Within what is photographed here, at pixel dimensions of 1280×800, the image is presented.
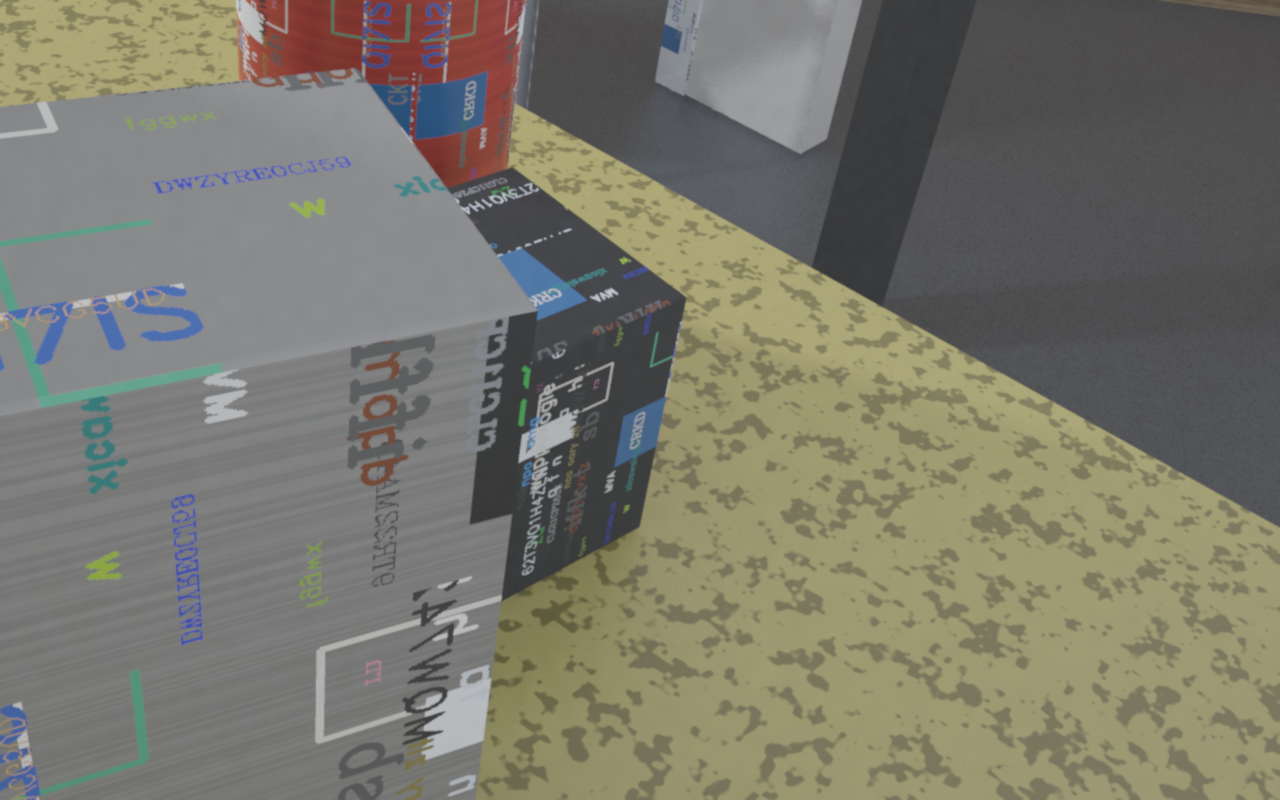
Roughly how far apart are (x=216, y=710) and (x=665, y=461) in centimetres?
24.2

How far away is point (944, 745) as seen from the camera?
1.184 feet

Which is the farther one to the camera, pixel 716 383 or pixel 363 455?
pixel 716 383

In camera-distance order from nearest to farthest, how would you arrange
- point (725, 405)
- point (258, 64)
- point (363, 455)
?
point (363, 455) < point (258, 64) < point (725, 405)

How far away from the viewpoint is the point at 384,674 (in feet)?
0.676

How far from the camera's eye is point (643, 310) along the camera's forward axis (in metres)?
0.346

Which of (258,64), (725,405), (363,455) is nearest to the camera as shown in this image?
(363,455)

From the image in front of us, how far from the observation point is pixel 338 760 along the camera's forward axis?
0.700 ft

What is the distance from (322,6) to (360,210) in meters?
0.195

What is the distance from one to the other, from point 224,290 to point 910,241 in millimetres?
2207

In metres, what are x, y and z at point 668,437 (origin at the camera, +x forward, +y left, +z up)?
(0.435, -0.008, -0.011)

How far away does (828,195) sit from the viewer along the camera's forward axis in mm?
2385

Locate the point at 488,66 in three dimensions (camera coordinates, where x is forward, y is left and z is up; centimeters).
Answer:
(38.7, 4.0, 8.7)

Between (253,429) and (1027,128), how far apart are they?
104.61 inches

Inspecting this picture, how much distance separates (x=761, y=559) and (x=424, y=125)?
0.146 m

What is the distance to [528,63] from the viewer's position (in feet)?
6.830

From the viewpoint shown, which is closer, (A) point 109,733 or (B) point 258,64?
(A) point 109,733

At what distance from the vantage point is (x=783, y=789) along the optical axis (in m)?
0.344

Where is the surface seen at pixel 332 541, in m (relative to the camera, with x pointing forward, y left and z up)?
(0.184, 0.038, -0.018)

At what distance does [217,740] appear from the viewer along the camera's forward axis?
7.77 inches

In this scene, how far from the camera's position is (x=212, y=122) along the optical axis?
0.197 metres

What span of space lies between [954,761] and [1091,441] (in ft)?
0.473

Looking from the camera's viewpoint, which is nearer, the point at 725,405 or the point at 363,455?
the point at 363,455
